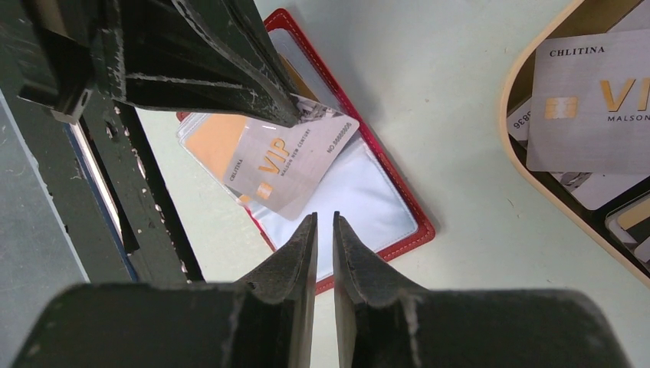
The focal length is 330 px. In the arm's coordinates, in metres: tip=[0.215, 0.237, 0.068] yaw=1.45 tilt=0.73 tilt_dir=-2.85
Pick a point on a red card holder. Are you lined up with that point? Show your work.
Red card holder: at (278, 21)
Going straight down, the gripper lands at: (355, 192)
Error right in the picture ≈ -0.047 m
Error up in the picture ≈ 0.098 m
Picture right, in the arm's axes = (cos(yaw), sin(yaw)) = (cos(1.45), sin(1.45)) = (0.121, 0.993)
Picture up, in the arm's axes = (-sin(yaw), cos(yaw)) = (-0.993, 0.121)
Move = error right * picture right + error up * picture up = -0.047 * (0.121, 0.993) + 0.098 * (-0.993, 0.121) = (-0.103, -0.035) m
Target = tip + move = (0.215, 0.237) + (-0.103, -0.035) = (0.112, 0.202) m
Distance to move = sqrt((-0.103)^2 + (-0.035)^2) = 0.109 m
Lined up (within 0.02 m)? 0.109 >= 0.02, so no
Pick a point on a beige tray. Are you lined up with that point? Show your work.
Beige tray: at (589, 15)
Going straight down, the gripper lands at: (355, 192)
Error right in the picture ≈ 0.097 m
Error up in the picture ≈ 0.085 m
Picture right, in the arm's axes = (cos(yaw), sin(yaw)) = (cos(1.45), sin(1.45)) = (0.121, 0.993)
Picture up, in the arm's axes = (-sin(yaw), cos(yaw)) = (-0.993, 0.121)
Move = error right * picture right + error up * picture up = 0.097 * (0.121, 0.993) + 0.085 * (-0.993, 0.121) = (-0.073, 0.107) m
Target = tip + move = (0.215, 0.237) + (-0.073, 0.107) = (0.142, 0.344) m
Distance to move = sqrt((-0.073)^2 + 0.107^2) = 0.130 m
Lined up (within 0.02 m)? 0.130 >= 0.02, so no
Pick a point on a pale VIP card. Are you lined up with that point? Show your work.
Pale VIP card: at (589, 114)
Going straight down, the gripper lands at: (355, 192)
Error right in the picture ≈ 0.103 m
Error up in the picture ≈ 0.048 m
Picture right, in the arm's axes = (cos(yaw), sin(yaw)) = (cos(1.45), sin(1.45)) = (0.121, 0.993)
Picture up, in the arm's axes = (-sin(yaw), cos(yaw)) = (-0.993, 0.121)
Move = error right * picture right + error up * picture up = 0.103 * (0.121, 0.993) + 0.048 * (-0.993, 0.121) = (-0.035, 0.108) m
Target = tip + move = (0.215, 0.237) + (-0.035, 0.108) = (0.180, 0.345) m
Distance to move = sqrt((-0.035)^2 + 0.108^2) = 0.114 m
Lined up (within 0.02 m)? 0.114 >= 0.02, so no
